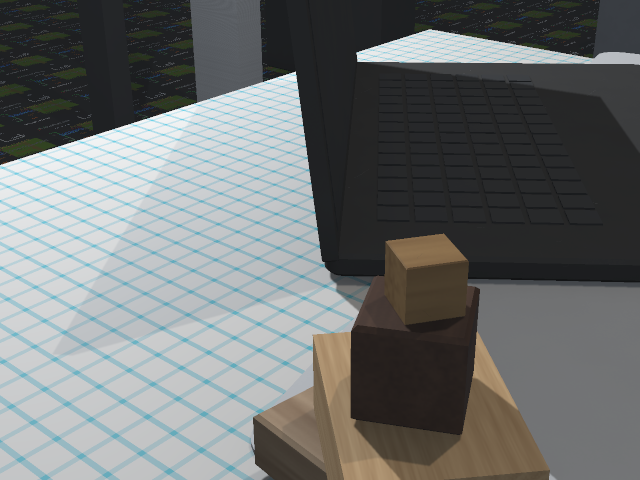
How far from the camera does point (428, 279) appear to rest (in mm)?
233

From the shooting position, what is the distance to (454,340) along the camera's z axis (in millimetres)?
232

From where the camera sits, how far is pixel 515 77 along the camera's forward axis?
0.68 metres

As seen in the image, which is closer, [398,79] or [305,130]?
[305,130]

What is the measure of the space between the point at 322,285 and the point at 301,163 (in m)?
0.16

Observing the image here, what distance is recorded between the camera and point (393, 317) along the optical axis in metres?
0.24

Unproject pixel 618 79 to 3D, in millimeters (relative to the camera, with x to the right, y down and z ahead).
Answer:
(221, -119, 678)

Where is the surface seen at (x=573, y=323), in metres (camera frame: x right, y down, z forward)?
(0.109, 0.036, 0.393)

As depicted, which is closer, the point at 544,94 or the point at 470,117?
the point at 470,117

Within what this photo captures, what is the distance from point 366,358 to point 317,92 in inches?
7.08

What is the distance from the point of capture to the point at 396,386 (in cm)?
24.1

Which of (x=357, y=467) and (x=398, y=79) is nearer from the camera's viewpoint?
(x=357, y=467)

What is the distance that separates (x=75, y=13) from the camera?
419.9cm

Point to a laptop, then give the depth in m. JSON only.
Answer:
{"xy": [468, 157], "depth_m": 0.534}

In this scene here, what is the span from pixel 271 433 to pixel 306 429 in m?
0.01

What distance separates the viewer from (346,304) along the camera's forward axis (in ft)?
1.36

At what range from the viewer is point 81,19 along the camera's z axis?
2.48 m

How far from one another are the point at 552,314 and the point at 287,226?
15.3 cm
